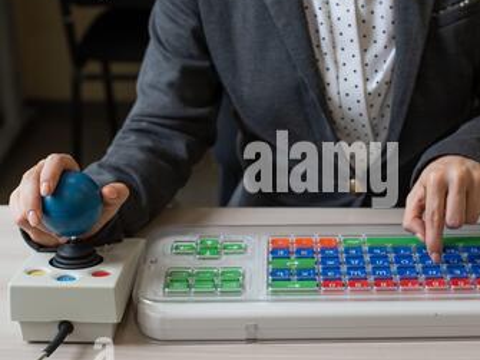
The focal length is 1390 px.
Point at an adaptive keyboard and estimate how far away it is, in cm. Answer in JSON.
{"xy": [376, 281], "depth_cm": 135.7}
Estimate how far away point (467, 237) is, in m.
1.461
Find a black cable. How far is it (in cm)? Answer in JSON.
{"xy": [49, 347], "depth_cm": 129.3}
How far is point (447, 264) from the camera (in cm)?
139.2
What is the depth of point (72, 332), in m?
1.312
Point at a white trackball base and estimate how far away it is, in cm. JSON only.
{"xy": [75, 294], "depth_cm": 129.4}
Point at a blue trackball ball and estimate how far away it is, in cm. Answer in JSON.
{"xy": [73, 205], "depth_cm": 132.0}
